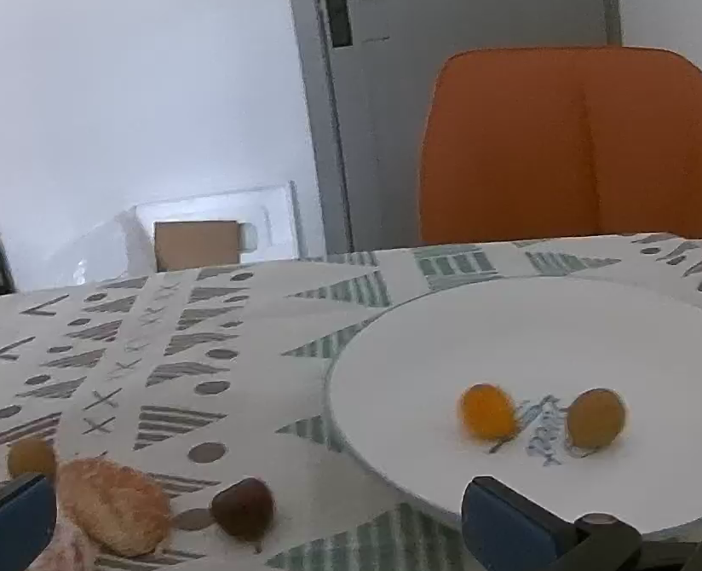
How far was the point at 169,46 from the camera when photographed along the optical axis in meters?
1.58

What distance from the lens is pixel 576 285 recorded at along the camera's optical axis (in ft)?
1.12

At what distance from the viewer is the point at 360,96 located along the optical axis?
162.0cm

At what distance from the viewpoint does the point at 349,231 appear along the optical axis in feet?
5.74

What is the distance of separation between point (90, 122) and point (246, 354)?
1.52 metres

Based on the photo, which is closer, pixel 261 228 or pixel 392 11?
pixel 392 11

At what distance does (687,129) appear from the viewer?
0.71 metres

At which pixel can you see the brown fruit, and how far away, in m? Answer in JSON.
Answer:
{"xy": [242, 508], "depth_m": 0.232}

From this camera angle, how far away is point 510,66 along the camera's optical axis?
74.6 centimetres

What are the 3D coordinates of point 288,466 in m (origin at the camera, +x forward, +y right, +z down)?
(0.274, -0.027, 0.080)

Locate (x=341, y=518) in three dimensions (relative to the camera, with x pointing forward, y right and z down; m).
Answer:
(0.241, -0.002, 0.092)

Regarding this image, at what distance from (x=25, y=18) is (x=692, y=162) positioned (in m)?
1.68

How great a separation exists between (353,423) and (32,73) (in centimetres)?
174.2

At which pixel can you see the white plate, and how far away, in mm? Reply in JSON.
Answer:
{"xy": [664, 353], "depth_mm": 294}

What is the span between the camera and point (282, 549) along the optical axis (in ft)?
0.75

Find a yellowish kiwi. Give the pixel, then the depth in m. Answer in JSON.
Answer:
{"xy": [595, 418], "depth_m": 0.253}

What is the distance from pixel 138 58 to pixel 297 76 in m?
0.44

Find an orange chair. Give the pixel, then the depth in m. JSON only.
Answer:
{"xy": [591, 148], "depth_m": 0.756}

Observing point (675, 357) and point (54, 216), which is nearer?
point (675, 357)

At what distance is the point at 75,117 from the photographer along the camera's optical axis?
1.64 meters

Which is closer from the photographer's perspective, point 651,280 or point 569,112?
point 651,280
